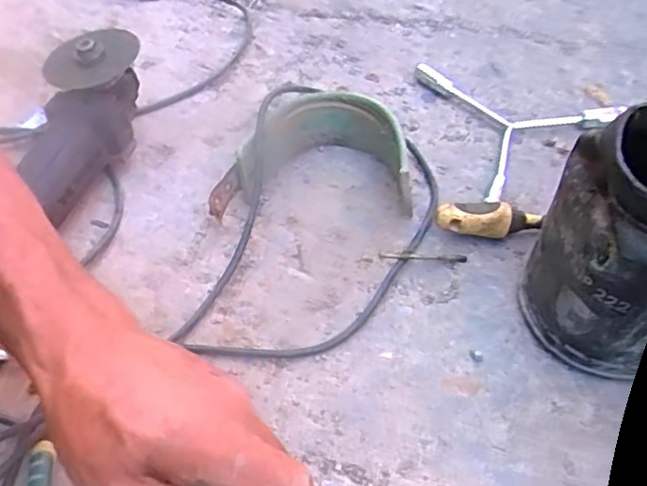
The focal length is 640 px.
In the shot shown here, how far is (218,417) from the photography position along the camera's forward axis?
0.28m

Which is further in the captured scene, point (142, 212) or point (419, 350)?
point (142, 212)

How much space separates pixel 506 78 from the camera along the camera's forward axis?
0.77m

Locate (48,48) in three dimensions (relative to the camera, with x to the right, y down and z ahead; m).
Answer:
(-0.342, -0.242, 0.801)

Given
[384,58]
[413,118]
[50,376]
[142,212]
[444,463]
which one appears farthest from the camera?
[384,58]

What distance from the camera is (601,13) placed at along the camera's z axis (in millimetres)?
875

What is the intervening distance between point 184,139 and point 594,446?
1.584 ft

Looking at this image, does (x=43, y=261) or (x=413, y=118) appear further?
(x=413, y=118)

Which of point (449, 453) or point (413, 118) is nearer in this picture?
point (449, 453)

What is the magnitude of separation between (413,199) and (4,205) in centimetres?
39.8

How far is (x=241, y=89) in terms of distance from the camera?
75.6cm

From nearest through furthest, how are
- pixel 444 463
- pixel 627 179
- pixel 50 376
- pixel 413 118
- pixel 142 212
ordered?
1. pixel 50 376
2. pixel 627 179
3. pixel 444 463
4. pixel 142 212
5. pixel 413 118

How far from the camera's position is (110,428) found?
274 millimetres

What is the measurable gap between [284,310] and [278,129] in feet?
0.69

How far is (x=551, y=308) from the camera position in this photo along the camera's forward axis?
1.627 feet

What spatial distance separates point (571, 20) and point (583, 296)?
551 millimetres

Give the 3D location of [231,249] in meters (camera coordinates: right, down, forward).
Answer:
(-0.085, 0.006, 0.592)

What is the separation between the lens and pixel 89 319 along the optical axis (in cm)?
30.8

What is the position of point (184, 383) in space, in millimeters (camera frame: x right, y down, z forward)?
(-63, 64, 292)

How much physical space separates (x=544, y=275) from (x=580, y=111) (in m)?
0.29

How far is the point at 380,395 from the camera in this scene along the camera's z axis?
1.612 feet

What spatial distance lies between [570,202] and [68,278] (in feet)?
1.15

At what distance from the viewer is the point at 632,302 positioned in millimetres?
425
